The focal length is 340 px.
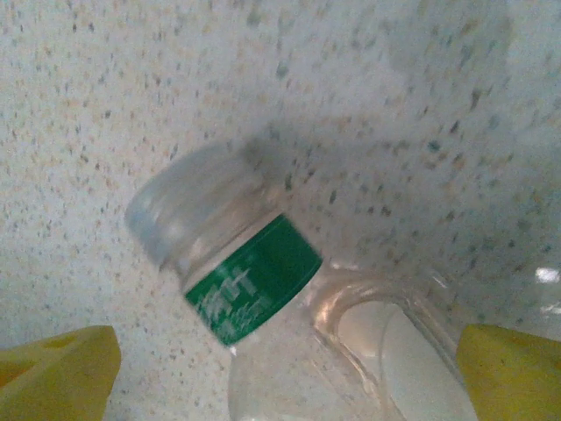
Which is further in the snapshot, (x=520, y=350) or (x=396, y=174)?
(x=396, y=174)

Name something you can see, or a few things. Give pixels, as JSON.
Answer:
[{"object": "clear bottle", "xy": [263, 290]}]

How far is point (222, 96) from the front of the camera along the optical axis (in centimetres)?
11.6

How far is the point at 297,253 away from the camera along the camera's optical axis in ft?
0.320

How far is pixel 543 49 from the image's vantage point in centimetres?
8.1

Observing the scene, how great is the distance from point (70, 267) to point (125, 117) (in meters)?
0.105

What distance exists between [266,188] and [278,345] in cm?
7.5

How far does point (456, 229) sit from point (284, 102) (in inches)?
2.62

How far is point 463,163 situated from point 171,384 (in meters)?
0.193

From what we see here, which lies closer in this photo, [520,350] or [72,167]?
[520,350]

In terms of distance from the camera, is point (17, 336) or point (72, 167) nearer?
point (72, 167)

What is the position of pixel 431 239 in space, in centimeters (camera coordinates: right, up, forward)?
(4.8, -0.8, 10.9)

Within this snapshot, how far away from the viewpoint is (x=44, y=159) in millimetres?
163

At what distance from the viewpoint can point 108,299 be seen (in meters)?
0.189

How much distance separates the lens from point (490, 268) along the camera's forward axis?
10.6 cm

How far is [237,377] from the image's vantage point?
0.571ft

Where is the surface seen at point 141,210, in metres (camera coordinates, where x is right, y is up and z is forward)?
(-0.060, 0.001, 0.146)

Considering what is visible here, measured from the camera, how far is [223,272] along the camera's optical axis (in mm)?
90
